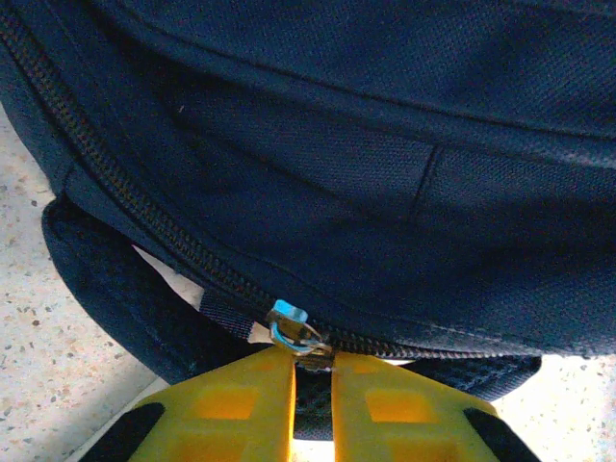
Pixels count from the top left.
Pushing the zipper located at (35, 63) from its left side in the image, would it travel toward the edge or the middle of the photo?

the middle

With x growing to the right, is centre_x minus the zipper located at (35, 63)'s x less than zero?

no

